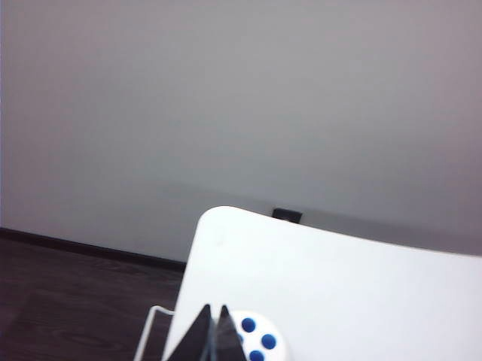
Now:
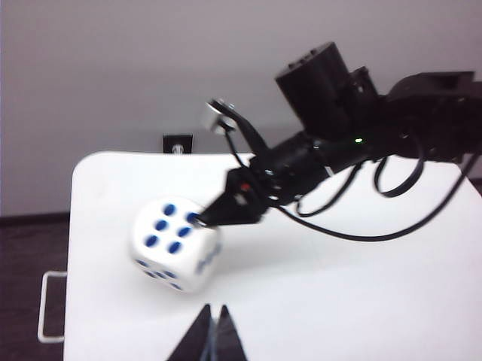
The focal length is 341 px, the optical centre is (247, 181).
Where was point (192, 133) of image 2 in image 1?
[302, 211]
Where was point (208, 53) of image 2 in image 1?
[339, 138]
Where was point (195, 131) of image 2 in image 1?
[304, 210]
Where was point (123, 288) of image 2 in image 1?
hidden
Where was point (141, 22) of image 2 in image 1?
[286, 103]
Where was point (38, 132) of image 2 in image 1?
[171, 181]
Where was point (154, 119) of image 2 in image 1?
[271, 190]
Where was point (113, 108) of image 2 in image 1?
[238, 173]
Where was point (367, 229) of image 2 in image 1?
out of view
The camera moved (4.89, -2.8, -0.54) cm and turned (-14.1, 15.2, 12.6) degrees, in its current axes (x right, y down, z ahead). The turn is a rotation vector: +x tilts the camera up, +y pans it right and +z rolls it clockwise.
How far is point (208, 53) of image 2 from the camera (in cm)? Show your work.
In image 1: (339, 138)
Lens distortion: small
Corrected for the turn = (339, 138) rotated by (14.1, -15.2, -12.6) degrees = (228, 41)
Disparity in x = 228 − 208 = 20 px
Pixels from centre = 228 − 247 = -19 px
Depth = (focal length × move right − pixels from centre × move ahead) ÷ disparity = (341 × 4.89 − (-19) × (-0.54)) ÷ 20 = (1667.49 − 10.26) ÷ 20 = 1657.23 ÷ 20 = 82.9 cm
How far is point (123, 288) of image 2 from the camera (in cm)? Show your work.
In image 1: hidden, so can't triangulate
Depth ≈ 43.5 cm
